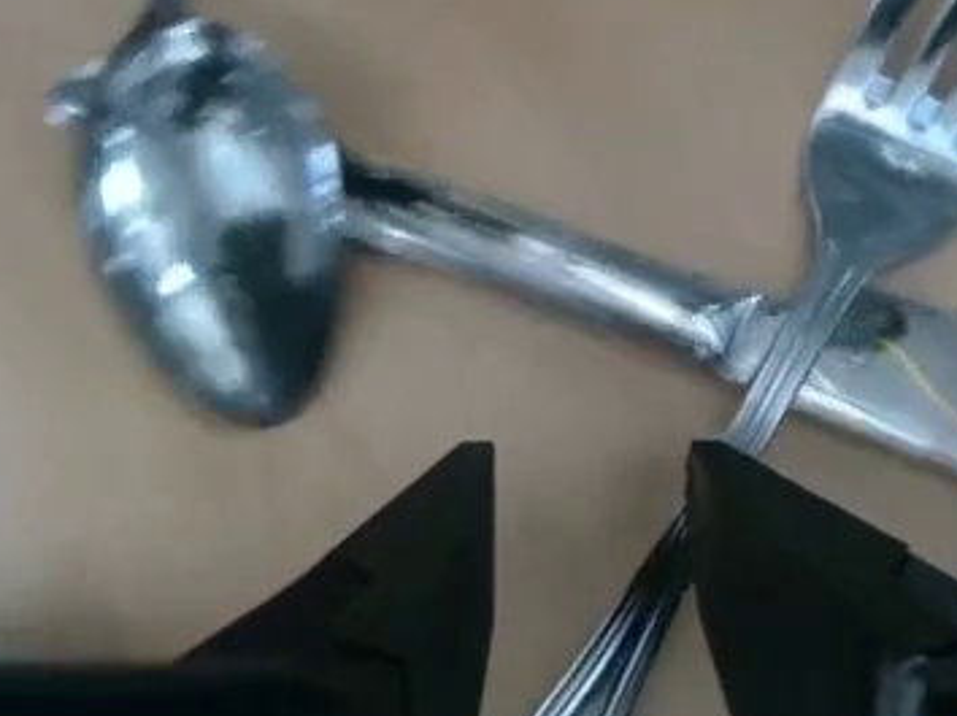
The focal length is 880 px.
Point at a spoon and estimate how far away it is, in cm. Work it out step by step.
Position in the image: (209, 187)
Opposite edges: (77, 199), (297, 89)
Size in the image = sqrt((297 - 77)^2 + (199 - 89)^2) = 246 px
Real size ≈ 3.8 cm
Distance = focal length * real size / size in the image = 880 * 3.8 / 246 = 13.6 cm
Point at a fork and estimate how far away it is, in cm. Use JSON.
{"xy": [912, 149], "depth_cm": 12.1}
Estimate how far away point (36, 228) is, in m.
0.14
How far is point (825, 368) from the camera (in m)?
0.12
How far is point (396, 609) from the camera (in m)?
0.06
